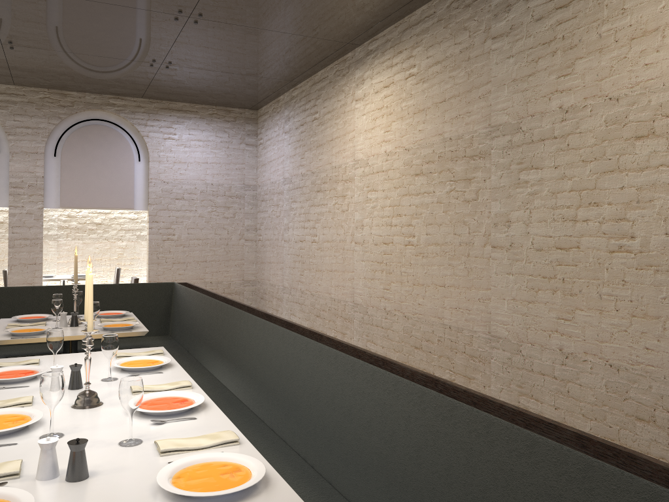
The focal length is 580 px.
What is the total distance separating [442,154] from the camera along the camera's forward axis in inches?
220

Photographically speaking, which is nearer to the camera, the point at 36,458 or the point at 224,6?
the point at 36,458

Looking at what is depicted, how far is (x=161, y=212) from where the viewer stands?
10.1 m

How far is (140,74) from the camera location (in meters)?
8.47

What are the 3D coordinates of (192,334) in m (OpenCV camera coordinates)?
(-1.27, 0.97, 5.18)

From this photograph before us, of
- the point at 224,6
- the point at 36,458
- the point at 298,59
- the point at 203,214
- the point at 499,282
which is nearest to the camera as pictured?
the point at 36,458

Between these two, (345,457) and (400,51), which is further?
(400,51)

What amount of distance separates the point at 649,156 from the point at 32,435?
3.62 meters

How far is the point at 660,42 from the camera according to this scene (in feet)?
11.7

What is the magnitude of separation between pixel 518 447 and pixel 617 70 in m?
3.13

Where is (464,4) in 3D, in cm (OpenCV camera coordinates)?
(119, -204, 530)

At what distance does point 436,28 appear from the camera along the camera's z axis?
18.7ft

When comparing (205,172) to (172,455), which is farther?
(205,172)

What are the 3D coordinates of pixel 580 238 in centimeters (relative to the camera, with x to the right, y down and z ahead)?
(174, 9, 409)

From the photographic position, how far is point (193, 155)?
408 inches

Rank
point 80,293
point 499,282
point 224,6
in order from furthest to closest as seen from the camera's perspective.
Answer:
point 224,6 > point 80,293 > point 499,282

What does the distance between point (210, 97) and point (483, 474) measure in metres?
9.07

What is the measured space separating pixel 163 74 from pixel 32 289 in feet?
13.3

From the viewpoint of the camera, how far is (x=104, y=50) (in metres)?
7.40

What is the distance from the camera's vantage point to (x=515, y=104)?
4686 mm

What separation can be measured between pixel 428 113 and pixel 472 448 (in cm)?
451

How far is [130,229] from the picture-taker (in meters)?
11.3

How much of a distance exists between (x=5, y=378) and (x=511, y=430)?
100.0 inches
